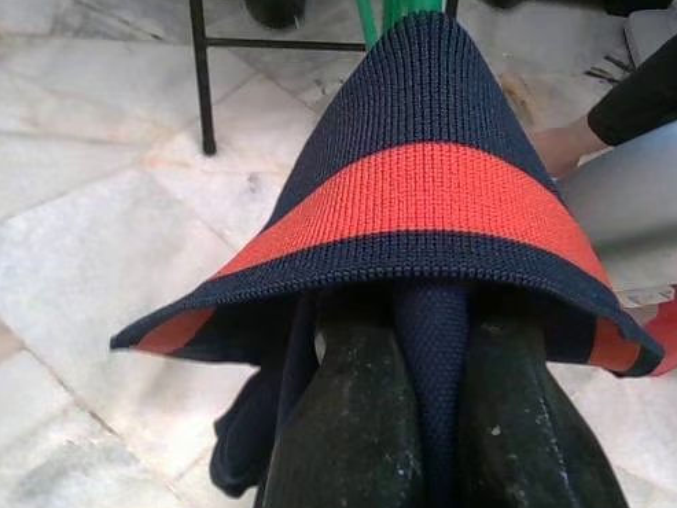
the surface at <166, 416> z-depth (metres) ... 0.76
d(the surface at <54, 435>, the surface at <552, 387>) (metres) ... 0.81
estimated depth of the surface at <552, 387> (metres) ... 0.06
the surface at <168, 195> distance from lens (metres) ... 0.94
camera-to-surface at <415, 181> distance (metres) ... 0.08
camera-to-surface at <63, 467> distance (metres) ... 0.71
the surface at <54, 435> distance from lens (metres) ... 0.73
